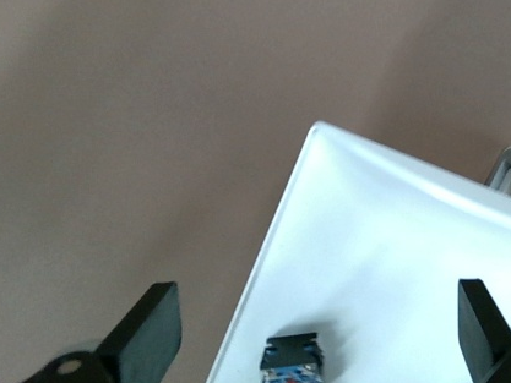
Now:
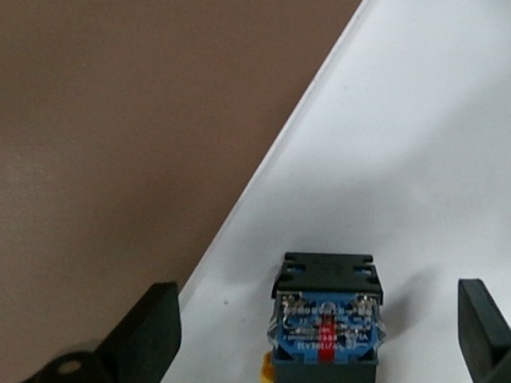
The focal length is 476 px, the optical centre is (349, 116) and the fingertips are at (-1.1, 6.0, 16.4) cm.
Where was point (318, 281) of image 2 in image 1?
[283, 358]
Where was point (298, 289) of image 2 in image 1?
[271, 366]
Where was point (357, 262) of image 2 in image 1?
[306, 340]
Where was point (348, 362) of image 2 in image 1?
out of view
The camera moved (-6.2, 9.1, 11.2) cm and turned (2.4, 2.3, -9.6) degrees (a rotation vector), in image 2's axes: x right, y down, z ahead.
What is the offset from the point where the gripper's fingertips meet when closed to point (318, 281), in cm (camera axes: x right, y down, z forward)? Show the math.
Match in image 1: (283, 358)
Lens distortion: small
With the camera's turn undone = (283, 358) rotated by (-2.4, -2.3, 9.6) degrees = (219, 369)
Shift in x = 219 - 318 = -99 px
Pixels from centre = 219 - 349 = -130 px
Depth = (focal length * move right - pixels from centre * move ahead) / shift = (476 * (-6.2) - (-130) * 11.2) / (-99) = (-2951.2 - (-1456)) / (-99) = -1495.2 / (-99) = 15.1 cm
Right of the camera = (x - centre x) * depth / focal length = (318 - 349) * 15.1 / 476 = -1.0 cm
Down from the camera = (y - centre y) * depth / focal length = (281 - 116) * 15.1 / 476 = 5.2 cm
Offset = (right, down, depth) - fingertips = (-1.0, 5.2, 15.1) - (-1.1, 6.0, 16.4) = (0.1, -0.8, -1.3) cm
Between the fingers? yes
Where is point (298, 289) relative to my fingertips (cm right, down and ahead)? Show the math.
Match in image 1: (271, 366)
Lens distortion: small
With the camera's turn undone = (271, 366) rotated by (-2.4, -2.3, 9.6) degrees = (206, 376)
Shift in x = 206 - 298 = -92 px
Pixels from centre = 206 - 349 = -143 px
Depth = (focal length * move right - pixels from centre * move ahead) / shift = (476 * (-6.2) - (-143) * 11.2) / (-92) = (-2951.2 - (-1601.6)) / (-92) = -1349.6 / (-92) = 14.7 cm
Right of the camera = (x - centre x) * depth / focal length = (298 - 349) * 14.7 / 476 = -1.6 cm
Down from the camera = (y - centre y) * depth / focal length = (289 - 116) * 14.7 / 476 = 5.3 cm
Offset = (right, down, depth) - fingertips = (-1.6, 5.3, 14.7) - (-1.1, 6.0, 16.4) = (-0.5, -0.7, -1.7) cm
Between the fingers? yes
